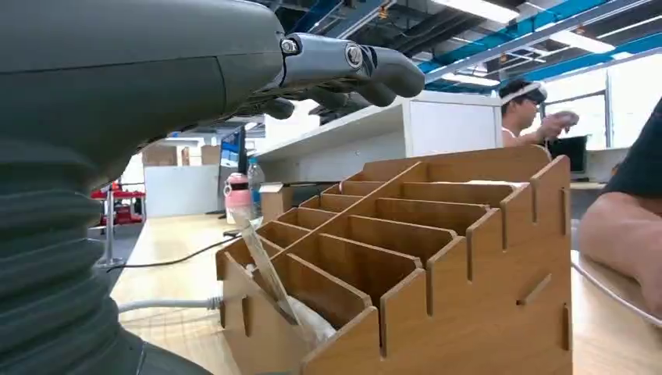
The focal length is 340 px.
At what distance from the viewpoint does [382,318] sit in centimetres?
11.4

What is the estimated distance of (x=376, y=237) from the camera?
0.184 m

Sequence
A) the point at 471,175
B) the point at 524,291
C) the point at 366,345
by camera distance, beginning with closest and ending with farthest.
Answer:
the point at 366,345, the point at 524,291, the point at 471,175

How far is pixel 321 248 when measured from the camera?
0.193 m

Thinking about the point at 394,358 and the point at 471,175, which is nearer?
the point at 394,358

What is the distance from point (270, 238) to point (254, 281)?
0.283ft

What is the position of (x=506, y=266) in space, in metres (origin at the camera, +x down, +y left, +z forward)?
(0.033, -0.073, 0.143)

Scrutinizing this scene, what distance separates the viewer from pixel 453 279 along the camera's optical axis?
12.8 centimetres

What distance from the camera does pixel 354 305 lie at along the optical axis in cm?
12.5

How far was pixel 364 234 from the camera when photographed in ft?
0.630

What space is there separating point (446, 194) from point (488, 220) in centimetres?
5.8

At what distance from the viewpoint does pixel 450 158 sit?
222 mm

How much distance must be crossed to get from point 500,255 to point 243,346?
15.4 centimetres

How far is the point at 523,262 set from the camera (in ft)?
0.488

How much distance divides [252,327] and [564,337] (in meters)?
0.162

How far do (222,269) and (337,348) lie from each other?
178 mm

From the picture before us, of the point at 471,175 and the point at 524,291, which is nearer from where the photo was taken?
the point at 524,291

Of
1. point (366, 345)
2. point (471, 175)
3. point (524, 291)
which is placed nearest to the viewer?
point (366, 345)

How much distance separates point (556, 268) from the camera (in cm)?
16.3

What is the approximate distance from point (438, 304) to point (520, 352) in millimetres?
62

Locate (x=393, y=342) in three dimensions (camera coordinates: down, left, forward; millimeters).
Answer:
(53, -20, 116)

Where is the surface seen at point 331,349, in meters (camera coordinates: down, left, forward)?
(0.050, 0.002, 0.104)

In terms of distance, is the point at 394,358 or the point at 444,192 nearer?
the point at 394,358
